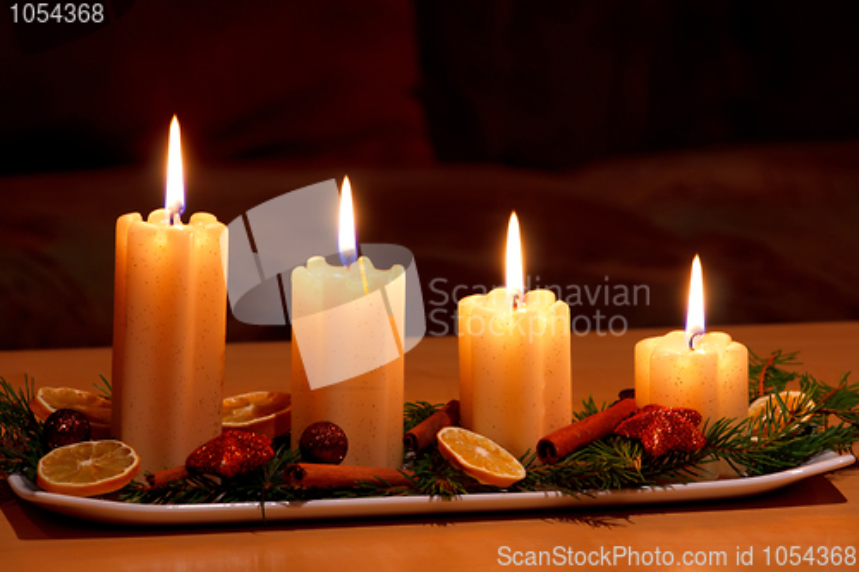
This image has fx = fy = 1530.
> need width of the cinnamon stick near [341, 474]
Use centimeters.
1.0 cm
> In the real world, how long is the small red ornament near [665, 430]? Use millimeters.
46 mm
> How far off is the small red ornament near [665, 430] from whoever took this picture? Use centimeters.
81.5 cm
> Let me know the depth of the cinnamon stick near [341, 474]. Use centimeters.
79.9 cm
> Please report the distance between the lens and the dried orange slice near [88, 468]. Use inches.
31.1 in
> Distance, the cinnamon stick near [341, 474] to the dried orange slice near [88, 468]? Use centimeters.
13.1 cm
